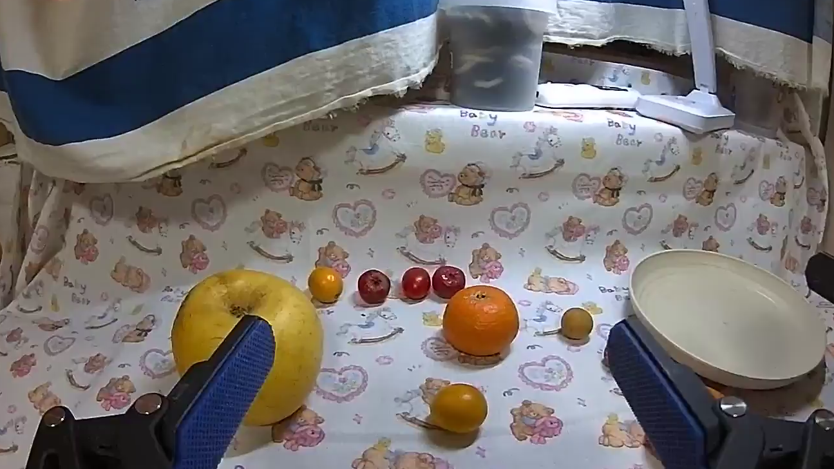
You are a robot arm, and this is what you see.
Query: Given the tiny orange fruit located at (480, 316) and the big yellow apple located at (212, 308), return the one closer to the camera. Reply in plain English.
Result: Of the tiny orange fruit located at (480, 316) and the big yellow apple located at (212, 308), the lower depth value goes to the big yellow apple.
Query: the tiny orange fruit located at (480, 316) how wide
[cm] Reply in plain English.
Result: Side to side, the width of the tiny orange fruit located at (480, 316) is about 4.9 cm.
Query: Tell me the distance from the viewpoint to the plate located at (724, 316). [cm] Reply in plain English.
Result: The camera sees the plate located at (724, 316) at a depth of 26.8 cm.
